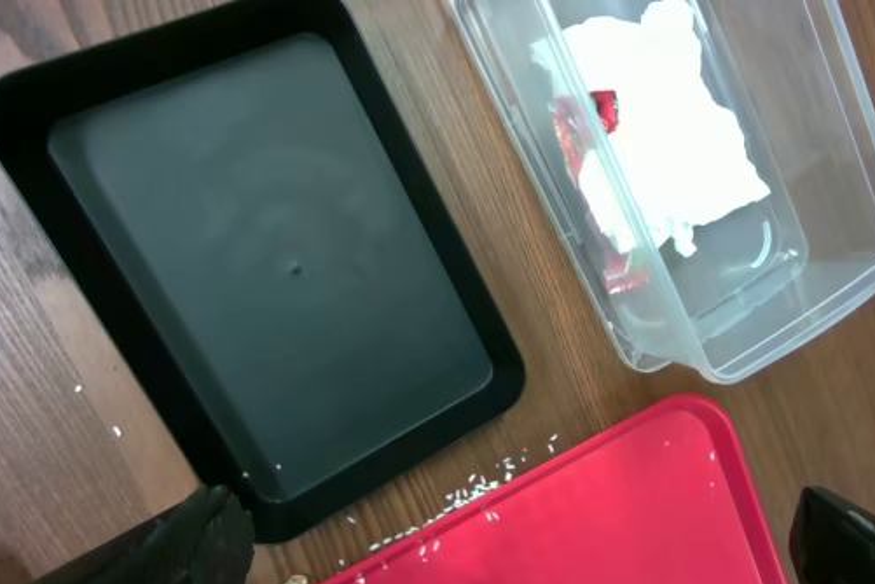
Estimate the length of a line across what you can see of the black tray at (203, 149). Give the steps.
Real size ≈ 28.9 cm
Opposite edges: (142, 34), (401, 469)
Size in the image = √((401 - 142)² + (469 - 34)²) = 506 px
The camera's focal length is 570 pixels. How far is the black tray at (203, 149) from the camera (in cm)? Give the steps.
Distance from the camera = focal length · real size / size in the image = 570 · 28.9 / 506 = 32.6 cm
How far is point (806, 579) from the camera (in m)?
0.092
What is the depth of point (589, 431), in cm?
41.1
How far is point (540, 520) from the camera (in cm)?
39.7
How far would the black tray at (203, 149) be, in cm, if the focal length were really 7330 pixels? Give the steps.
Distance from the camera = focal length · real size / size in the image = 7330 · 28.9 / 506 = 418.7 cm
